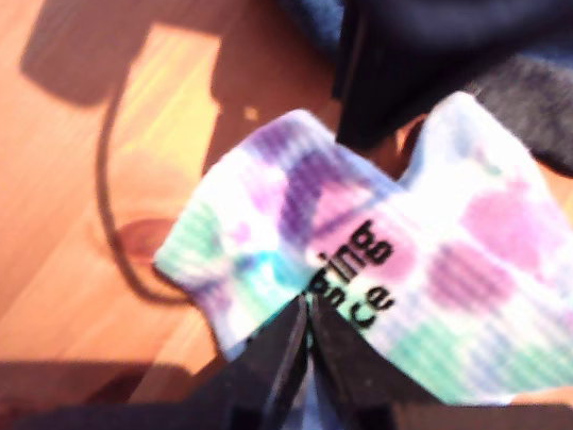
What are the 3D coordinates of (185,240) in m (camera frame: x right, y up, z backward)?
(-0.030, -0.007, -0.143)

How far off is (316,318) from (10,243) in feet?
0.349

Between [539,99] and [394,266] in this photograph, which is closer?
[394,266]

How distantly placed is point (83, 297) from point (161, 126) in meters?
0.063

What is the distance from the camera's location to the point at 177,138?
0.169 m

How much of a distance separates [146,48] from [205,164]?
4.8 cm

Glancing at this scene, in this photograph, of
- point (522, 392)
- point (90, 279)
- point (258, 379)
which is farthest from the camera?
point (90, 279)

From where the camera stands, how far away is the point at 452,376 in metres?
0.130

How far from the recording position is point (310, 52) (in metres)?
0.179

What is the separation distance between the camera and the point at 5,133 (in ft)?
0.539

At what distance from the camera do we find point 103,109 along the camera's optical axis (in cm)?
16.8

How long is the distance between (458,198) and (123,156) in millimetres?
112

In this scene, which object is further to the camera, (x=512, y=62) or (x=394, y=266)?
(x=512, y=62)

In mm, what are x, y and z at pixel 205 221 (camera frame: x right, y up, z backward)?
(-23, -2, -140)

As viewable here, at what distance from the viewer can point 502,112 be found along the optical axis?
18.0cm

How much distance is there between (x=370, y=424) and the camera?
6.7 centimetres

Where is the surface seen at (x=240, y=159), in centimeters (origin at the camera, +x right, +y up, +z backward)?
(-1.4, 1.7, -14.4)

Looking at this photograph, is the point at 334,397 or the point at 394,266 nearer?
the point at 334,397

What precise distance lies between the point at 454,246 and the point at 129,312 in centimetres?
10.3

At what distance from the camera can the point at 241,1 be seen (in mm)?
181

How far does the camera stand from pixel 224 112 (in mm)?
172

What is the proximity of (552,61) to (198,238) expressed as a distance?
0.141 m

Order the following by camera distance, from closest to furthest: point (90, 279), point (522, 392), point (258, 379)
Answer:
point (258, 379)
point (522, 392)
point (90, 279)
